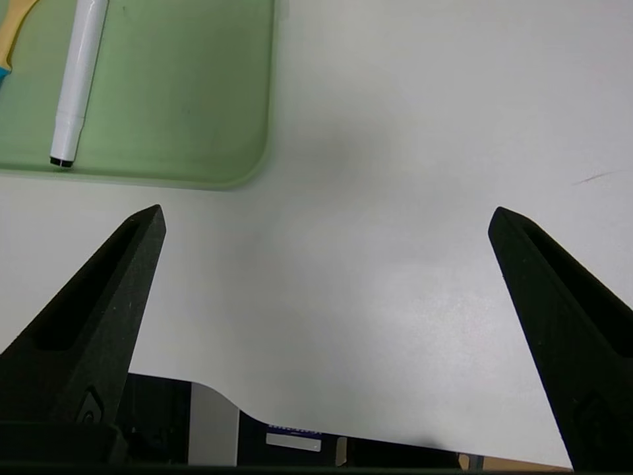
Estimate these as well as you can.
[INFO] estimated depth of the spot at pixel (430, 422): 0.29 m.
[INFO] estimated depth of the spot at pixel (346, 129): 0.28 m.
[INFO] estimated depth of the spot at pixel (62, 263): 0.30 m.
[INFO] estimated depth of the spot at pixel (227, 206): 0.29 m.
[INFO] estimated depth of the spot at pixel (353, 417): 0.30 m.
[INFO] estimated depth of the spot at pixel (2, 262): 0.31 m.
